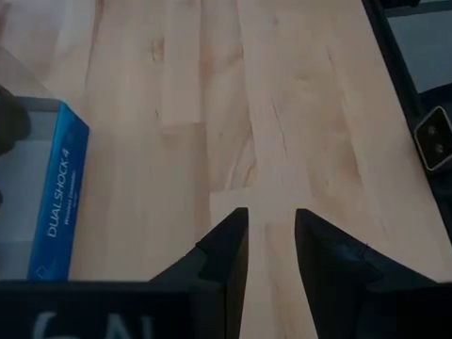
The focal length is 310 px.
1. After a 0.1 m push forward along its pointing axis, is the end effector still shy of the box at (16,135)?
yes
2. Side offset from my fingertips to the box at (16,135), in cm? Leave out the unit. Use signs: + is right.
-19.4
